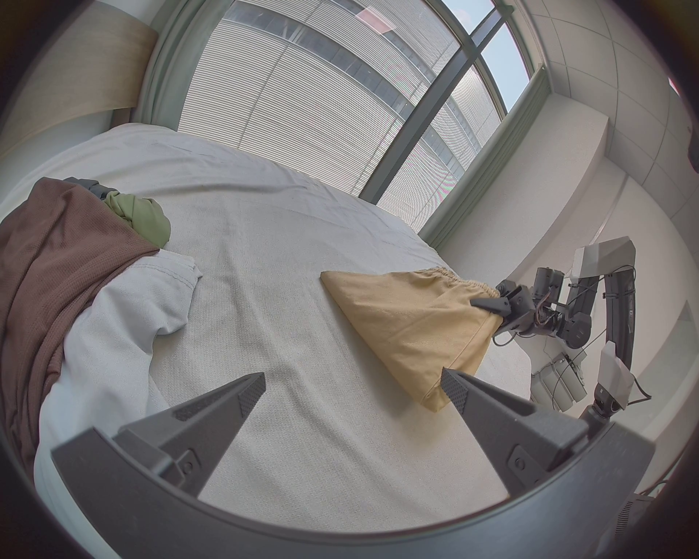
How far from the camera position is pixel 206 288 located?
0.199 metres

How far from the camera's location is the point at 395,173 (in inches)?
50.37

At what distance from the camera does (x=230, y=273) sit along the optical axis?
23.3 centimetres

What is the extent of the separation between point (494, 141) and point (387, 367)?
85.53 inches

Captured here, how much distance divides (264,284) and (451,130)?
1817 mm

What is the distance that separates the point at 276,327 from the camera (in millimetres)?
217

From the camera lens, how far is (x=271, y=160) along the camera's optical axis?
0.871m

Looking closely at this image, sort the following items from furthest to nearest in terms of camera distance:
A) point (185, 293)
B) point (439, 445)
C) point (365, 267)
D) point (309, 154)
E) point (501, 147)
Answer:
point (501, 147) → point (309, 154) → point (365, 267) → point (439, 445) → point (185, 293)

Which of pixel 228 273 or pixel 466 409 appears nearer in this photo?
pixel 466 409

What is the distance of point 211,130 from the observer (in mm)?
685

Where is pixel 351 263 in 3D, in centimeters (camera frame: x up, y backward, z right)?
(3.9, -43.7, 0.4)

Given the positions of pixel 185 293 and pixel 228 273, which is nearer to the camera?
pixel 185 293

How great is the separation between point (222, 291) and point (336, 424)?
0.202 meters

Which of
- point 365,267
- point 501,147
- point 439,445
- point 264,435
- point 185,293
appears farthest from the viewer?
point 501,147

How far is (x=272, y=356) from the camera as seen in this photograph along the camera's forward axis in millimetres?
187

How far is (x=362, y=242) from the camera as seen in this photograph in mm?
575

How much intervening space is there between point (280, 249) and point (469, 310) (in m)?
0.331

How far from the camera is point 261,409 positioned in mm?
143

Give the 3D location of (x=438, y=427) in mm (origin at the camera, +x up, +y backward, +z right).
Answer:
(-214, -218, 131)

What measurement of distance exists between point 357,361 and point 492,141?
7.162ft

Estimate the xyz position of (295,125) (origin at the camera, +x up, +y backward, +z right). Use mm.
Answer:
(899, -876, -314)

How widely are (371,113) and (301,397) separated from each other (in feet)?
4.862

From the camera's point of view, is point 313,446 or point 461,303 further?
point 461,303
